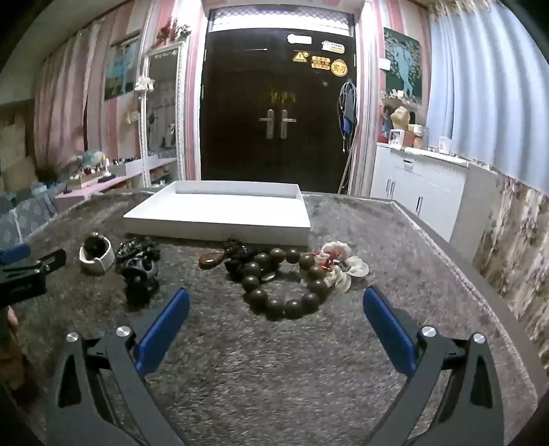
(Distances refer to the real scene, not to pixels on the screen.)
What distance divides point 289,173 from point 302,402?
76.21 inches

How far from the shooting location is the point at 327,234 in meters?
0.297

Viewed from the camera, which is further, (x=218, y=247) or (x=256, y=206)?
(x=256, y=206)

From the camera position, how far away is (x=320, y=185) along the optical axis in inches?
78.52

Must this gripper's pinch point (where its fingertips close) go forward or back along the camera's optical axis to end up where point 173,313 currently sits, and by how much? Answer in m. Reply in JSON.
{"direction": "back", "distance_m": 0.044}

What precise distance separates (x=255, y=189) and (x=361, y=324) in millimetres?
371

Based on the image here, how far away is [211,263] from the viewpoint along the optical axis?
0.253 m

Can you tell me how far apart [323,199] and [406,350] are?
0.370 meters

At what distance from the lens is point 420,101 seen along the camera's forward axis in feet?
3.401

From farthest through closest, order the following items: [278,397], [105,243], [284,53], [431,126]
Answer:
[284,53] → [431,126] → [105,243] → [278,397]

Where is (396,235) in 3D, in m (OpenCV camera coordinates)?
(0.179, 0.015, 0.277)

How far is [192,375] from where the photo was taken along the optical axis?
127 millimetres

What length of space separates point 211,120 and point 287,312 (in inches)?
75.81

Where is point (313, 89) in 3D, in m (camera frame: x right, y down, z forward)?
(0.338, -1.198, 1.559)

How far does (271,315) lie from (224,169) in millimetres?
1906

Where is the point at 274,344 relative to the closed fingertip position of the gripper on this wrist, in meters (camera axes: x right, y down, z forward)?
(-0.001, 0.061, 0.026)

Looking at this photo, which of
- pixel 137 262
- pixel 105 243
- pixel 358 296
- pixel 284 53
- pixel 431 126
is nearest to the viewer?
pixel 358 296

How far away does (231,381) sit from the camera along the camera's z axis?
125 millimetres

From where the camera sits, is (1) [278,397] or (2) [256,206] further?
(2) [256,206]

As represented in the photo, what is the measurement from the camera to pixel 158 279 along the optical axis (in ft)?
0.764

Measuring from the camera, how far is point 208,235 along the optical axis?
12.25 inches

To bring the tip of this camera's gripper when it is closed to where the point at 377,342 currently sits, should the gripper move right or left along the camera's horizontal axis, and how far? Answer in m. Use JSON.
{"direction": "right", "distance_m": 0.085}

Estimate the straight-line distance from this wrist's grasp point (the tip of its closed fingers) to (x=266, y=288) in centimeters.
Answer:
9.2

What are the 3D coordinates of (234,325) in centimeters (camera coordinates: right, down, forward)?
(-3.7, 9.1, 17.4)

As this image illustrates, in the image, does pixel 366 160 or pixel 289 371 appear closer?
pixel 289 371

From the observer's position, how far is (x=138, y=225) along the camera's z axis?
304 millimetres

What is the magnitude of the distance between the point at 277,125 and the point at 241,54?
78.0cm
